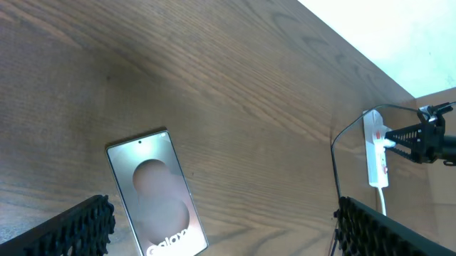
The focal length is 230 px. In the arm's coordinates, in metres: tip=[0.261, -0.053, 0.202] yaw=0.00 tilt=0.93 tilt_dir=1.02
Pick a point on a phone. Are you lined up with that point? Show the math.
Phone: pixel (157, 200)
Going straight down, the gripper lands at: (121, 201)
Offset right in the image: about 0.040 m
Offset up in the image: about 0.002 m
Image right, in the arm's axes = (cos(yaw), sin(yaw)) = (cos(0.00), sin(0.00)) = (1.000, 0.000)
Image up, in the arm's axes = (-sin(yaw), cos(yaw)) = (0.000, 1.000)
Move = offset right * image right + offset up * image up = 0.040 * (1.000, 0.000) + 0.002 * (0.000, 1.000) = (0.040, 0.002) m
Target = tip + move = (0.261, -0.053) + (0.040, 0.002) = (0.301, -0.051) m
Length of the move = sqrt(0.040^2 + 0.002^2) = 0.040 m
Lined up (within 0.02 m)? 0.040 >= 0.02, so no
